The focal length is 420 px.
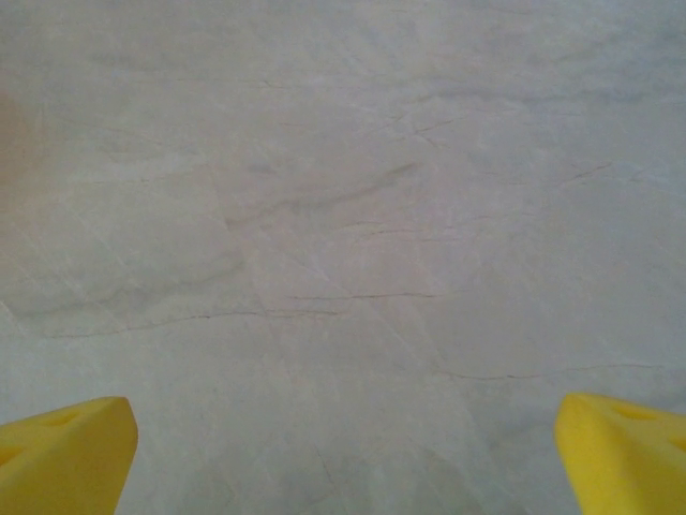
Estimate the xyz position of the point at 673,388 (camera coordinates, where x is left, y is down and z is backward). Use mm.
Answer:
(-130, 50, -161)

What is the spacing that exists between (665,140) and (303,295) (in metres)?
0.213

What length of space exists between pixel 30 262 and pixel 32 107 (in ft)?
0.317

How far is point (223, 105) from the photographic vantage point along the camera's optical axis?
8.87 inches

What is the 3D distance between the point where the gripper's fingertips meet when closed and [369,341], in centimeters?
7.4

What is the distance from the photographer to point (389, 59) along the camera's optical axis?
9.79 inches

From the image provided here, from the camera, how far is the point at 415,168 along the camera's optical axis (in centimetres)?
20.9

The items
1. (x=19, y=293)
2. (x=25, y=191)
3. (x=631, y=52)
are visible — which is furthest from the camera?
(x=631, y=52)

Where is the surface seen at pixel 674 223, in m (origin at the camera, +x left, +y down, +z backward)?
(-0.161, -0.017, -0.199)

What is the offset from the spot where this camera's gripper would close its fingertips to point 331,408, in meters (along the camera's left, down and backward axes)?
(0.004, 0.019, -0.061)

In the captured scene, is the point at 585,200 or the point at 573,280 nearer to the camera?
the point at 573,280

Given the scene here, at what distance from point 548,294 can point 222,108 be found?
18.5 centimetres

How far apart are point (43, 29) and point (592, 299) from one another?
333 mm

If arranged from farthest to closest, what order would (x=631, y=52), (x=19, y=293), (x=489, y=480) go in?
(x=631, y=52), (x=19, y=293), (x=489, y=480)

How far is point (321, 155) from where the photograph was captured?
0.692 ft

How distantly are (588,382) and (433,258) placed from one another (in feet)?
0.252

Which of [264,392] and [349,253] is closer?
[264,392]

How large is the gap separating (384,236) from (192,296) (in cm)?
8.6

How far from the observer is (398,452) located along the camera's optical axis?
0.147 metres

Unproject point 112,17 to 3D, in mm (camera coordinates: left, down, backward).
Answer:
(140, -150, -259)

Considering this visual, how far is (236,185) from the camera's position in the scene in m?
0.200

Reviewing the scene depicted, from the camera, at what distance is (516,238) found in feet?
0.628

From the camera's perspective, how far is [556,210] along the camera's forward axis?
0.200 m

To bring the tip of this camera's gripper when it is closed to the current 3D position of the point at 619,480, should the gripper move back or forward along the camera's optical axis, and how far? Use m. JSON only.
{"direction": "back", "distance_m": 0.019}

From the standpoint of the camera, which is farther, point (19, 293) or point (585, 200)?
point (585, 200)

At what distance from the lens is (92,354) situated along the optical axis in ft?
0.524

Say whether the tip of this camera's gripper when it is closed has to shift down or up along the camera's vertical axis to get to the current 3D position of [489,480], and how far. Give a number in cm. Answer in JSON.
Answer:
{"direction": "down", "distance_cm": 4.1}
